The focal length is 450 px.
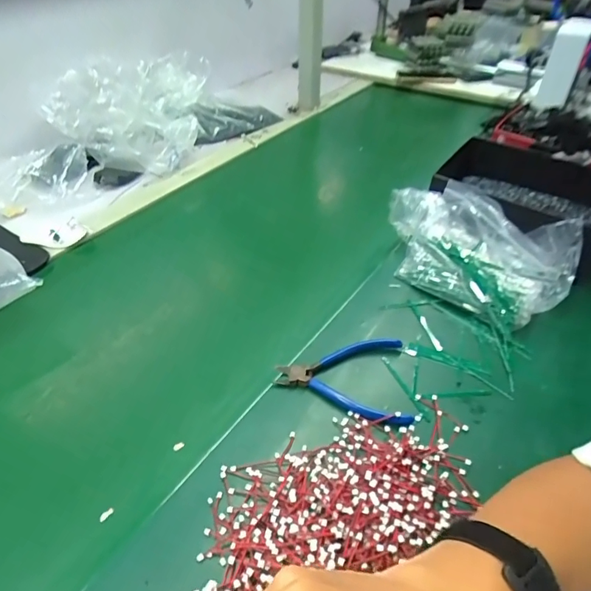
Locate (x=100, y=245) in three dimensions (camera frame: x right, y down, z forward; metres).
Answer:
(-0.313, -0.079, 0.719)

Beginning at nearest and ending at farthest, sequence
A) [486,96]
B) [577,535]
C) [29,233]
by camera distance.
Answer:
1. [577,535]
2. [29,233]
3. [486,96]

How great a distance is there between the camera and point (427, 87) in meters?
1.281

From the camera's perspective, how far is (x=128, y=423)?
0.497 m

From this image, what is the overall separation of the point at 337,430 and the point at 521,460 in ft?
0.571

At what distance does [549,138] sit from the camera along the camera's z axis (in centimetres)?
75.0

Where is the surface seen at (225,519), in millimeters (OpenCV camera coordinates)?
(-58, 185, 371)

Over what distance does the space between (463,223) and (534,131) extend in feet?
1.002

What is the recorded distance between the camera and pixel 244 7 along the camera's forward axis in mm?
1233

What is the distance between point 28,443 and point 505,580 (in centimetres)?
44.8

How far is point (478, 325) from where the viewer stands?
0.545 meters

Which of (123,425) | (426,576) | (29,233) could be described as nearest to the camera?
(426,576)

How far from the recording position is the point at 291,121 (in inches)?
42.37

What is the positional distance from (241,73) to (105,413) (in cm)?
123.9

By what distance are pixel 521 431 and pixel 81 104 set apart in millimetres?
901

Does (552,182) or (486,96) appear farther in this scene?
(486,96)

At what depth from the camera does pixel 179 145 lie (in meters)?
0.844

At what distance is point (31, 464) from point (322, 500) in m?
0.297

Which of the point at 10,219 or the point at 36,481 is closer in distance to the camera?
the point at 36,481

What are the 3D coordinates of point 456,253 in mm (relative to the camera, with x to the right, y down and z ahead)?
(211, -55, 586)

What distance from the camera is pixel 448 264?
22.88 inches

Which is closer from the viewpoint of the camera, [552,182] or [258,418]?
[258,418]

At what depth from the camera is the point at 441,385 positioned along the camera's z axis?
0.480m
